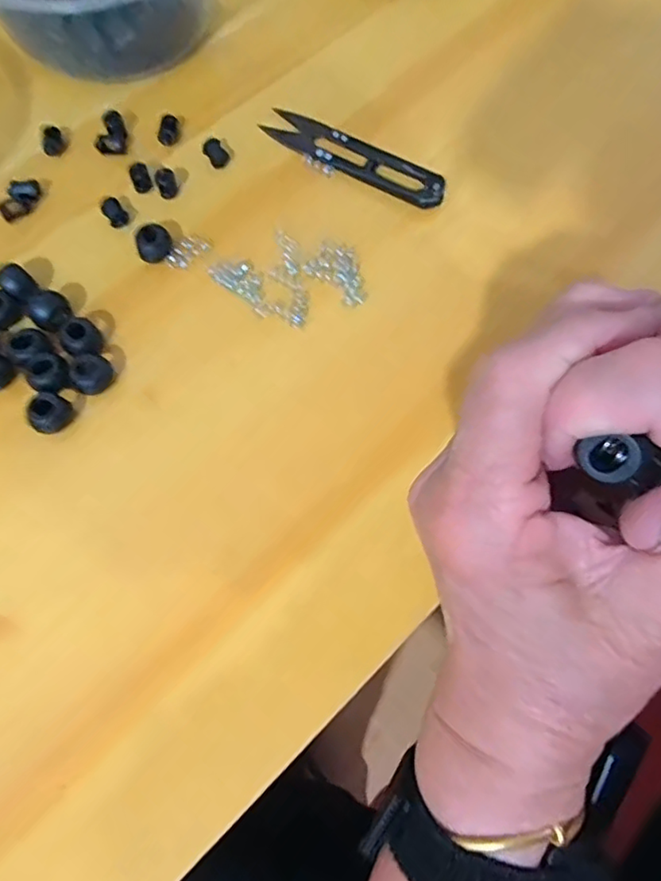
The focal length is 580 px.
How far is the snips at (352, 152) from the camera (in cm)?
29.1
